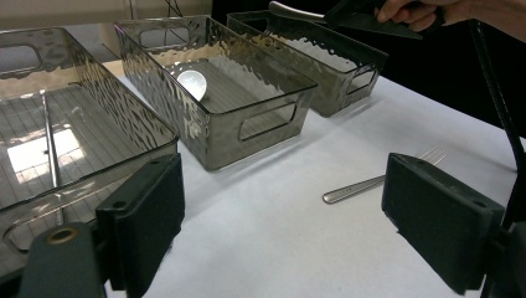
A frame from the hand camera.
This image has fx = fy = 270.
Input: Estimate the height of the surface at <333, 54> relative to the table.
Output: ~39 mm
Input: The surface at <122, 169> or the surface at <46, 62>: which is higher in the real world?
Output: the surface at <122, 169>
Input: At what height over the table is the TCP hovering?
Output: ~140 mm
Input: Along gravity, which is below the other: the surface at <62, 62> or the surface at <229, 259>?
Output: the surface at <229, 259>
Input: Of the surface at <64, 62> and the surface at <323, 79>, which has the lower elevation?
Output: the surface at <64, 62>
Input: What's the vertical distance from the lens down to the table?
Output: ~218 mm
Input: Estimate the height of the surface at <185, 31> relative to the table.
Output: ~53 mm
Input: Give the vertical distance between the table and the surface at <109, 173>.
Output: ~72 mm
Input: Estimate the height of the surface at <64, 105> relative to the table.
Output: ~0 mm
